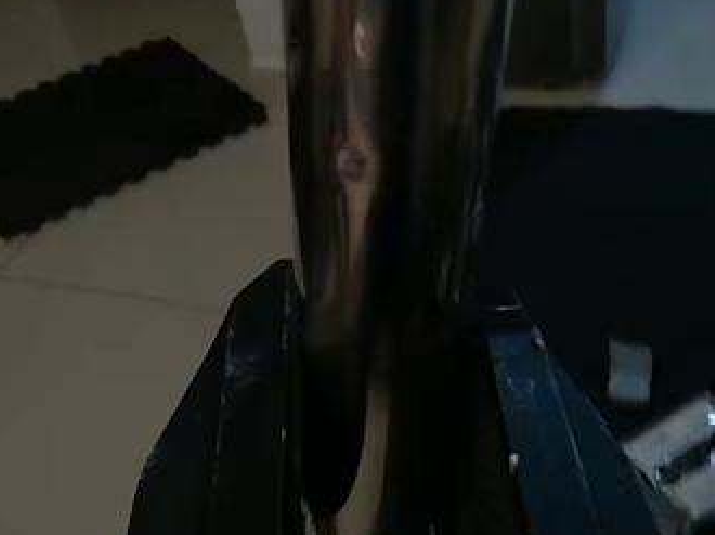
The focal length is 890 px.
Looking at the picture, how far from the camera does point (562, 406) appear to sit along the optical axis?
2.99 inches

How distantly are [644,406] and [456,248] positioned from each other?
3.098 ft

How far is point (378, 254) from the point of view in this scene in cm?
7.3

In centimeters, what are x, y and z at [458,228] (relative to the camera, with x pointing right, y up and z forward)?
(0.8, 0.3, 7.3)

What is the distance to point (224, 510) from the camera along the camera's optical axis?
2.73 inches

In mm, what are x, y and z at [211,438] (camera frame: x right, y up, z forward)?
(-12, -14, 76)

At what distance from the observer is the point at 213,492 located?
2.79 inches

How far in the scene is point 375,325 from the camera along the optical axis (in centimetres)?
7.7

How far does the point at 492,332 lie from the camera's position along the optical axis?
0.083m

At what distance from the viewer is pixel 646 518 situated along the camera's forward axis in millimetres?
69

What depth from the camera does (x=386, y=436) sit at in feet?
0.280

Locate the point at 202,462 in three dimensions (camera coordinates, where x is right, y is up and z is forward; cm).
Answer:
(-1.3, -1.6, 7.4)

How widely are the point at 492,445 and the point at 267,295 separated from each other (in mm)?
29

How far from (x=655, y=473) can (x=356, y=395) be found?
875mm

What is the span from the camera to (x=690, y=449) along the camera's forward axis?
0.904 metres
